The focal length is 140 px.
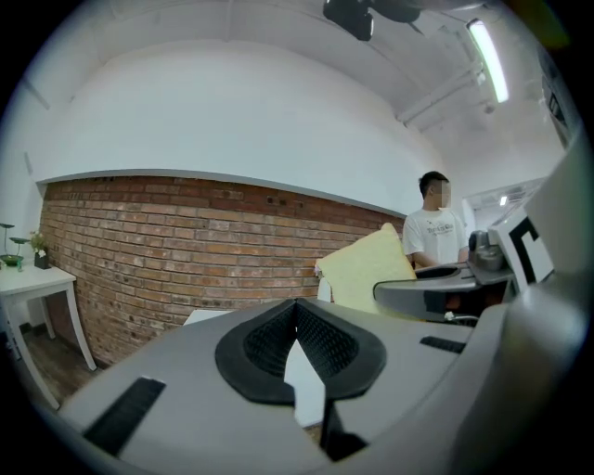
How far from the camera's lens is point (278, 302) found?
101 millimetres

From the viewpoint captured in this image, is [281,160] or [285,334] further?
[281,160]

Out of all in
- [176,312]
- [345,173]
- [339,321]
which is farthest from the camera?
[345,173]

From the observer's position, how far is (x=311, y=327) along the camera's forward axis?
85mm

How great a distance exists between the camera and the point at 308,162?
0.72m

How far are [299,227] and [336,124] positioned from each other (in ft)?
2.64

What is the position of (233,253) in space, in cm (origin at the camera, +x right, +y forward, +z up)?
(-33.0, 68.8, -9.5)

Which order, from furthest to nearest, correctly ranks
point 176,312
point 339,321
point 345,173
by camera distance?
point 345,173
point 176,312
point 339,321

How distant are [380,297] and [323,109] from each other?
1203 mm

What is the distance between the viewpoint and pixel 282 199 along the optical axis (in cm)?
80.4

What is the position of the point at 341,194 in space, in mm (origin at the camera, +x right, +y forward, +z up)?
(260, 787, 243)

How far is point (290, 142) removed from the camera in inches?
27.27

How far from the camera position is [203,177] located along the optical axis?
1.935 ft

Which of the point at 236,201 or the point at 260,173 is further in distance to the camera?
the point at 236,201

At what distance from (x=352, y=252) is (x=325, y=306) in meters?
0.09

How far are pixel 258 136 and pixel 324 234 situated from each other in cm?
68.2

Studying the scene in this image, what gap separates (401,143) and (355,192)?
1.17m

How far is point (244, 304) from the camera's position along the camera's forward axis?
68.2 cm

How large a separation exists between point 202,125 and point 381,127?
154.3 centimetres

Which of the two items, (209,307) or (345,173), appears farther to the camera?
(345,173)

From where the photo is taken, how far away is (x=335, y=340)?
0.07 metres

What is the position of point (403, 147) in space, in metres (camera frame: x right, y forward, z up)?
(1.191, 1.193, 0.983)

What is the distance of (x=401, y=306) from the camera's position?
0.338 ft
